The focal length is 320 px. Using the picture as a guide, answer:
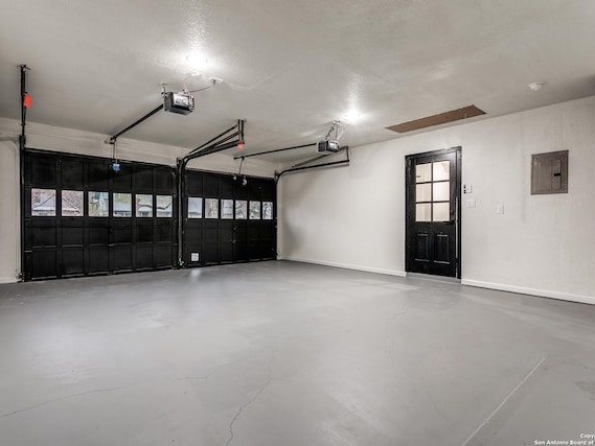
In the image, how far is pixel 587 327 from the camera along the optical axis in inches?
133

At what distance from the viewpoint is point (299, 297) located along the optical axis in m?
4.58

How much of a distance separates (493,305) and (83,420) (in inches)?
175

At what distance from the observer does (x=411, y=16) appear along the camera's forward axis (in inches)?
105

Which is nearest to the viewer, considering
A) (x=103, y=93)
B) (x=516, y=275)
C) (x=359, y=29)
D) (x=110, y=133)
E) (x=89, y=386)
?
(x=89, y=386)

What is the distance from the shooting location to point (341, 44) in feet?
10.2

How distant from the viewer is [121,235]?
6586mm

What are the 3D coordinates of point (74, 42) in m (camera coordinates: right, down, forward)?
(-2.14, -1.74, 3.04)

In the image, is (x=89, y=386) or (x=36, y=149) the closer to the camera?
(x=89, y=386)

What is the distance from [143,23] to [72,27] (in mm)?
674

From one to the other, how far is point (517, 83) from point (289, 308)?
3899mm

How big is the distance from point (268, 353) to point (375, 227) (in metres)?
4.88

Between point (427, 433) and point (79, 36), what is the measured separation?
4.08m

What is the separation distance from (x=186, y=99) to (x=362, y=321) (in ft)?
10.5

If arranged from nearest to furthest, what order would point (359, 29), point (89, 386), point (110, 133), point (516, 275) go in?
point (89, 386)
point (359, 29)
point (516, 275)
point (110, 133)

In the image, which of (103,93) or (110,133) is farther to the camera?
(110,133)

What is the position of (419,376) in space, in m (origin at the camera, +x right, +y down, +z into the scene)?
(0.83, 1.05, 2.22)

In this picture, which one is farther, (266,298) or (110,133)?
(110,133)

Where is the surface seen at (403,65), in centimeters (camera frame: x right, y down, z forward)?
(114, -171, 353)

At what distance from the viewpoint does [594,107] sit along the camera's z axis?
173 inches

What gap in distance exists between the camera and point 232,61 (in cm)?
342

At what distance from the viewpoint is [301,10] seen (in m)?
2.61

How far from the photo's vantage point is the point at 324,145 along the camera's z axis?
5.69 metres
